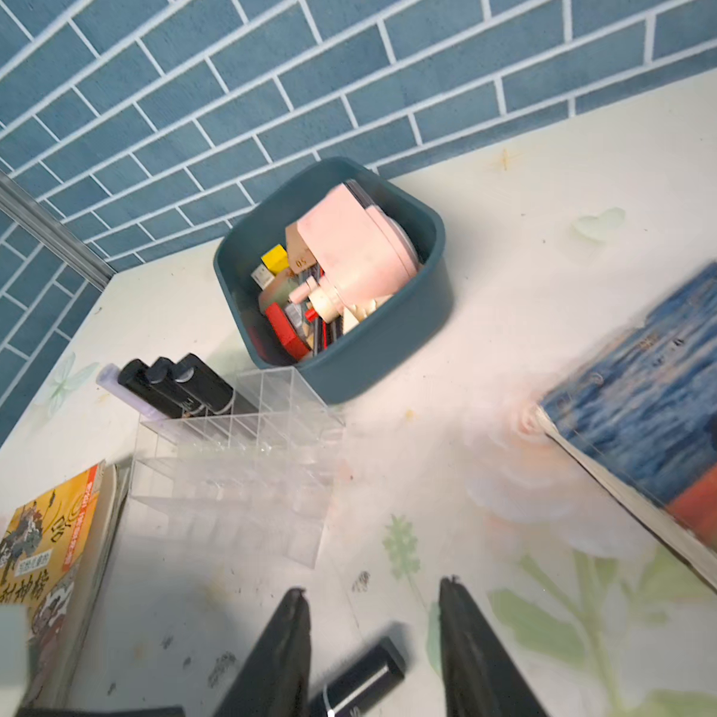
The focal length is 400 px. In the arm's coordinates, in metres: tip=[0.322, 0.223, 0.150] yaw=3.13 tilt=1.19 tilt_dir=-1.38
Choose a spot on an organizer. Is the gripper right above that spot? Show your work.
Organizer: pixel (233, 511)
Going straight down, the gripper lands at: (495, 664)
Error right in the picture ≈ -0.180 m
Error up in the picture ≈ 0.097 m
Picture right, in the arm's axes = (cos(yaw), sin(yaw)) = (cos(3.13), sin(3.13)) = (-1.000, 0.012)
Picture up, in the arm's axes = (-sin(yaw), cos(yaw)) = (-0.012, -1.000)
Move = error right * picture right + error up * picture up = -0.180 * (-1.000, 0.012) + 0.097 * (-0.012, -1.000) = (0.179, -0.099) m
Target = tip + move = (0.322, 0.223) + (0.179, -0.099) = (0.501, 0.124) m
Length of the move = sqrt(0.179^2 + (-0.099)^2) = 0.205 m
Lined up (within 0.02 m)? 0.205 >= 0.02, so no
